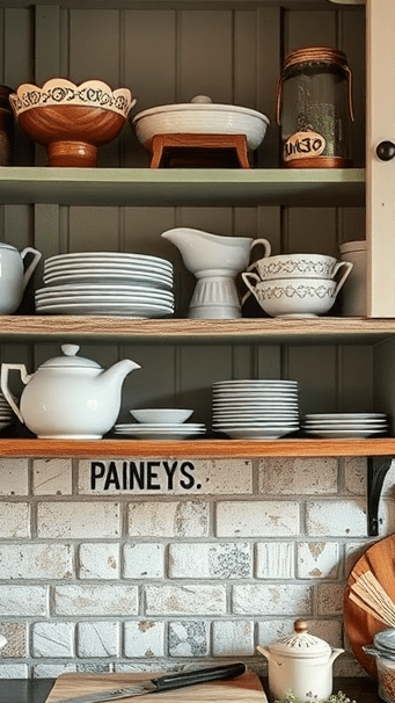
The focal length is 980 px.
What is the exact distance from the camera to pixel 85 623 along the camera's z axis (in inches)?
86.4

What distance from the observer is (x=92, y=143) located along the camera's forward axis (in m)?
2.11

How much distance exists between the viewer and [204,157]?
2198mm

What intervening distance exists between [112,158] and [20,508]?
0.83 m

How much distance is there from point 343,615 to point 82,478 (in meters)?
0.67

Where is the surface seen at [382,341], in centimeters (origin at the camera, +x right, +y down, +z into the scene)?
(41, -2, 221)

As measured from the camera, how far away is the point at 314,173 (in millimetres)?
2030

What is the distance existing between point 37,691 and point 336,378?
97 centimetres

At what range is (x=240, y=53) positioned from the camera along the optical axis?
232 centimetres

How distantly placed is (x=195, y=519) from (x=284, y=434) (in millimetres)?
322

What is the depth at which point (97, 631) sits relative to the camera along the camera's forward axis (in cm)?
219

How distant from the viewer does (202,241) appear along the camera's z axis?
2094 millimetres

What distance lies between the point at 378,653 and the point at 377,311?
0.69 meters

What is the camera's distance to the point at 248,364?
7.44ft

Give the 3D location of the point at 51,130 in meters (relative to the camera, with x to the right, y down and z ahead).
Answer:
(-0.30, -0.45, 2.07)

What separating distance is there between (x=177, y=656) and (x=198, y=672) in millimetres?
205

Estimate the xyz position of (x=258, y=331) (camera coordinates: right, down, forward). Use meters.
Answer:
(0.12, -0.04, 1.98)

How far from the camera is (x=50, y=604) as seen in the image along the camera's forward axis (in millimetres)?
2199
